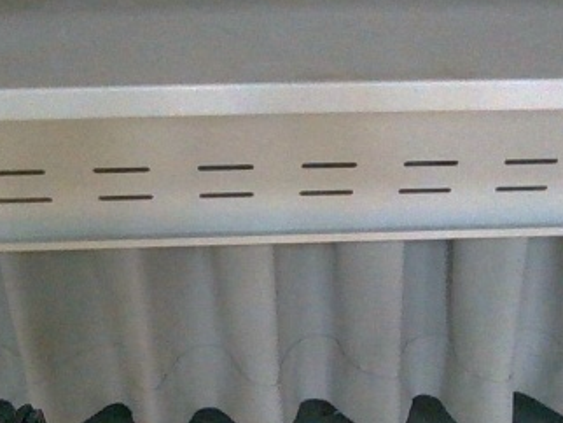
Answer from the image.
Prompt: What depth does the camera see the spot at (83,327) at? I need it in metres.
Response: Approximately 0.760 m

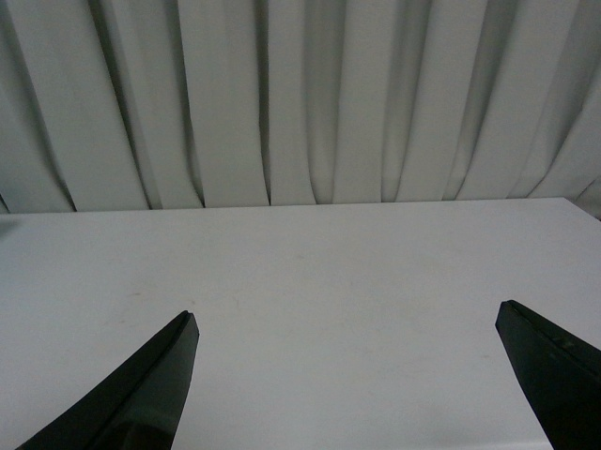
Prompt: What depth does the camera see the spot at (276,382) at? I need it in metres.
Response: Approximately 0.388 m

